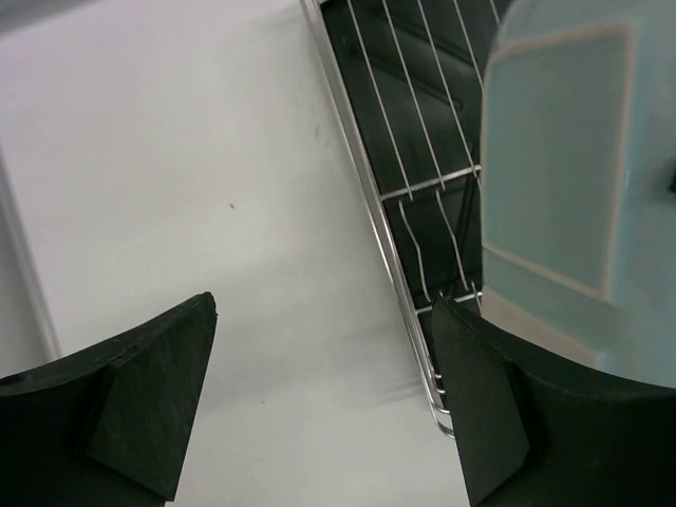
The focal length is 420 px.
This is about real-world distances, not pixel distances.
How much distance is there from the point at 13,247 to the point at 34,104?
0.164 m

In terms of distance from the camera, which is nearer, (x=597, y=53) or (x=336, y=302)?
(x=597, y=53)

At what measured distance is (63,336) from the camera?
458 mm

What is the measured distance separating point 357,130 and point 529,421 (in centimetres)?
36.9

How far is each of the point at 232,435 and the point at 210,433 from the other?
25 mm

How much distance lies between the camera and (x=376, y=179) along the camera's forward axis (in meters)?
0.404

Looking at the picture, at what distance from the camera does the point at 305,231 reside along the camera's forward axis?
43.6 centimetres

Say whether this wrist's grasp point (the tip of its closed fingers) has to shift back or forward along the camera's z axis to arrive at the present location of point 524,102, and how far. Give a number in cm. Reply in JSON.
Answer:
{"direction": "forward", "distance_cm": 3.4}

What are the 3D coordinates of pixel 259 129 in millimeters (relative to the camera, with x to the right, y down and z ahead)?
(-88, -132, 439)

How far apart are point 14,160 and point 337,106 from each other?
0.370 meters

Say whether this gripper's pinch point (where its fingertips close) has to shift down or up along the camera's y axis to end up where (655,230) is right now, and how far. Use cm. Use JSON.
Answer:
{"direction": "up", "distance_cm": 2.7}

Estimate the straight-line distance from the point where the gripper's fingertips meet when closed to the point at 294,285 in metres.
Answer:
0.292

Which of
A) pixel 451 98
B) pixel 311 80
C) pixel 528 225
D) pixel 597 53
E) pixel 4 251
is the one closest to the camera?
pixel 597 53

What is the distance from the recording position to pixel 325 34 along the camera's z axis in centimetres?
39.2

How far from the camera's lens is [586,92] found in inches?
6.02

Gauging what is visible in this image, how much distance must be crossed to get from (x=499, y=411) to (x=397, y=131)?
35.0cm

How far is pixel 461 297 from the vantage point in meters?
0.398

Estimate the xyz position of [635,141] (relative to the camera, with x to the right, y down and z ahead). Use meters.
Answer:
(0.101, -0.039, 0.142)

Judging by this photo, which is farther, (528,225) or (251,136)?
(251,136)

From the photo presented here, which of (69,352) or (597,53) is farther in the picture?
(69,352)

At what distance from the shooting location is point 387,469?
0.431 meters

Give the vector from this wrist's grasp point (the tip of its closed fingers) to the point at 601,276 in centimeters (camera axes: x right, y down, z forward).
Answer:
(11.0, -1.0, 1.4)

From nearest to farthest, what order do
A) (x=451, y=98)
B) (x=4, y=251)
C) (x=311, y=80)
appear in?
(x=451, y=98)
(x=311, y=80)
(x=4, y=251)

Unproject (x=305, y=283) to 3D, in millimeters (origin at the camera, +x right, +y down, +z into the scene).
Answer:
(-38, 31, 437)

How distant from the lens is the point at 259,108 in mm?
439

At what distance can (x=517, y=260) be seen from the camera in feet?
0.695

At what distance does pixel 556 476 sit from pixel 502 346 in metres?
0.032
